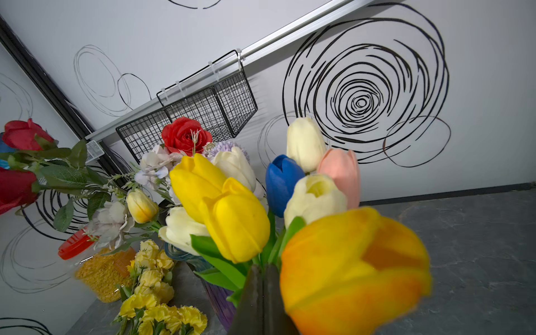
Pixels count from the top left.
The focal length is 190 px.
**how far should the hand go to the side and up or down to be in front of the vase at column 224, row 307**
left by 2.6 inches, down by 10.0 inches

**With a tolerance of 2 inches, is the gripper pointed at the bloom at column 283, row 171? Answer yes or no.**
yes

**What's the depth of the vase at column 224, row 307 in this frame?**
12.6 inches

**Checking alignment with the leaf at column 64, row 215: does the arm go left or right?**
left

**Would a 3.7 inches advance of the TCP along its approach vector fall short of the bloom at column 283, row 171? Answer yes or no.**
no

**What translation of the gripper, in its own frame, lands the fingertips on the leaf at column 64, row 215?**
left by 10.1 inches, down by 2.9 inches, forward by 4.9 inches

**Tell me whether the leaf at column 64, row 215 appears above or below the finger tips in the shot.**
above

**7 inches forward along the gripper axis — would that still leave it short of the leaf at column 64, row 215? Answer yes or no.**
no

